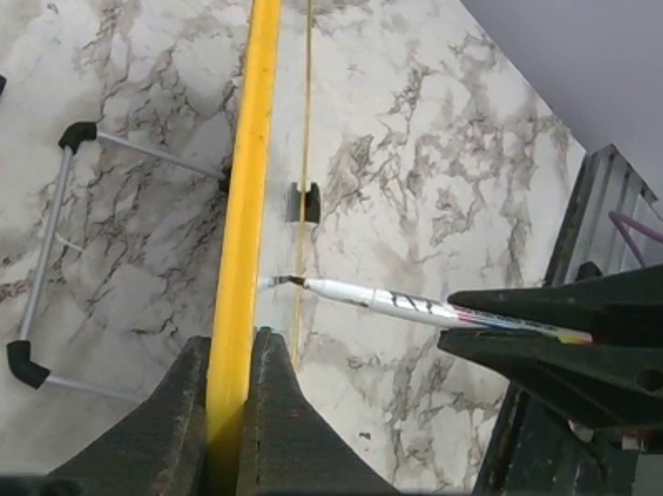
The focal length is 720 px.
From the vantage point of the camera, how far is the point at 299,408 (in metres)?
0.104

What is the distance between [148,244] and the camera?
0.406 m

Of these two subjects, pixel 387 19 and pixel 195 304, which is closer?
pixel 195 304

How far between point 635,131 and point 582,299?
632mm

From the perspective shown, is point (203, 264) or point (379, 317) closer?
point (203, 264)

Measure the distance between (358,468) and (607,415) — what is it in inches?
9.65

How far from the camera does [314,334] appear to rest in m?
0.459

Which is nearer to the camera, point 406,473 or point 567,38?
point 406,473

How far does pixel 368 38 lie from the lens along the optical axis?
2.114 ft

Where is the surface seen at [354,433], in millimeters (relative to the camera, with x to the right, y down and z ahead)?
(13, 116, 447)

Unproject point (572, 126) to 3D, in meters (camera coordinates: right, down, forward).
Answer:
(0.279, -0.142, 0.870)

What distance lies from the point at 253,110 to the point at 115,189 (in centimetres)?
29.2

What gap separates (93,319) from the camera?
36.5 cm

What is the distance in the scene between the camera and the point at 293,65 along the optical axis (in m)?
0.552

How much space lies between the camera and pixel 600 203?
798mm

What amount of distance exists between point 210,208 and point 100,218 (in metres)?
0.077

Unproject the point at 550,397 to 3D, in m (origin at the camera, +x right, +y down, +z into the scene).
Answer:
(0.091, 0.063, 0.309)

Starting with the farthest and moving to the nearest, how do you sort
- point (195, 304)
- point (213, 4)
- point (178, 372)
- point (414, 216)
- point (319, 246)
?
point (414, 216) > point (213, 4) > point (319, 246) > point (195, 304) > point (178, 372)

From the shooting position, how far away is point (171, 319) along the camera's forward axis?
15.58 inches

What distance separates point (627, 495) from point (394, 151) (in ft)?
1.111

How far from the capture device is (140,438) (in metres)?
0.090

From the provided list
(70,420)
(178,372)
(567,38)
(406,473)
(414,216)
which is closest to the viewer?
(178,372)

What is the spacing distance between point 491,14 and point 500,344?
62.8 cm
